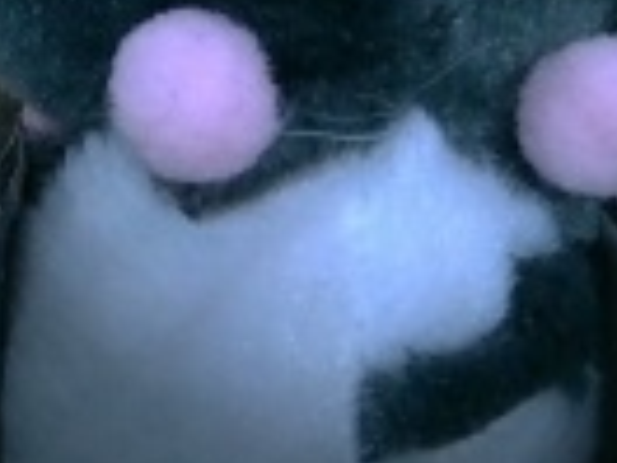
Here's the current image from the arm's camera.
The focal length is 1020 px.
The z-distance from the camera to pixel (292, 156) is 6cm.
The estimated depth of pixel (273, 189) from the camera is 6cm.
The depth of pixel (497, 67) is 7cm.
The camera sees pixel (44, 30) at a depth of 6cm.
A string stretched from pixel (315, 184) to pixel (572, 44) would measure 2cm.
